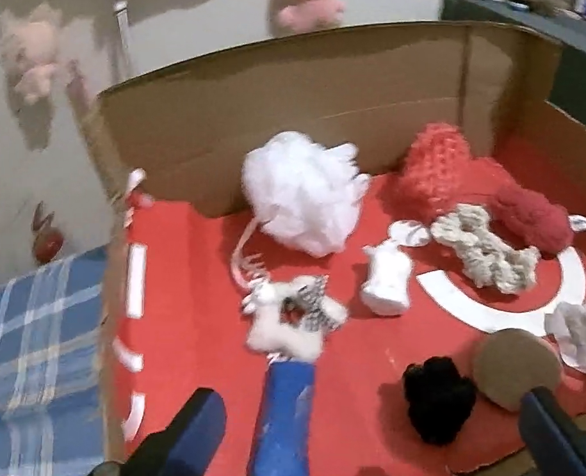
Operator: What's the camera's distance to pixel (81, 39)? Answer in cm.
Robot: about 86.1cm
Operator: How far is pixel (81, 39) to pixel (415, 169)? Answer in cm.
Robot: about 102.6cm
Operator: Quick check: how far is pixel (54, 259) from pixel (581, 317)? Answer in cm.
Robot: about 143.1cm
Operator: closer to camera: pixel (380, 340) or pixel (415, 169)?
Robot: pixel (380, 340)
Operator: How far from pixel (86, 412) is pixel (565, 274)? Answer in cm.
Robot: about 35.3cm
